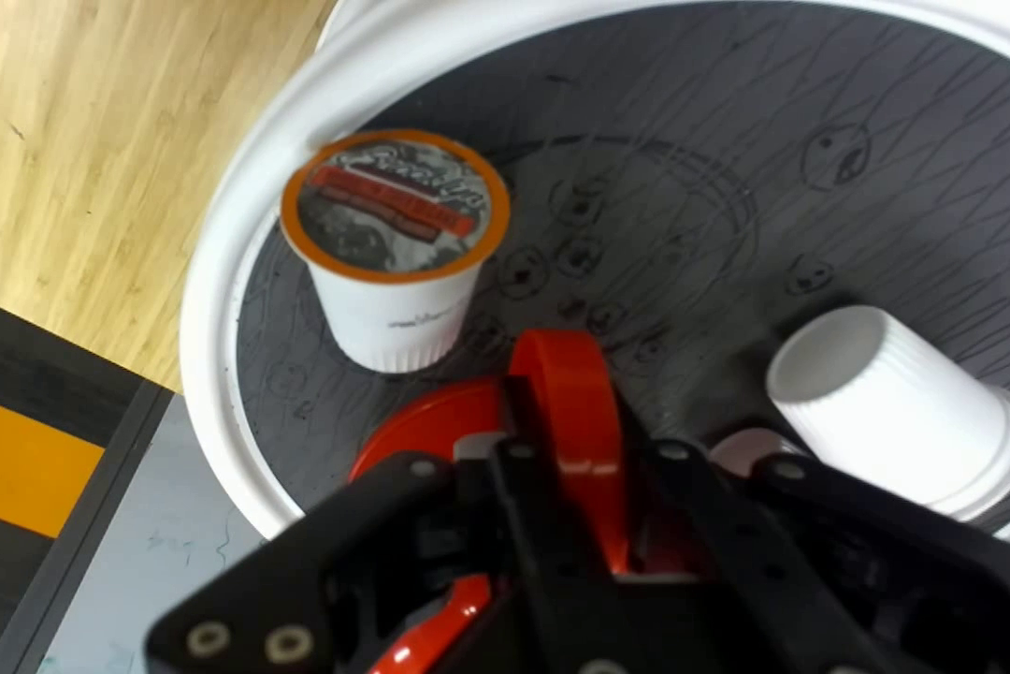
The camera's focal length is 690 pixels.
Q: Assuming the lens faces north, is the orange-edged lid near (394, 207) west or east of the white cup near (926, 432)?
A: West
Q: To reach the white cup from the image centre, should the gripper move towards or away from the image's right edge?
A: Towards
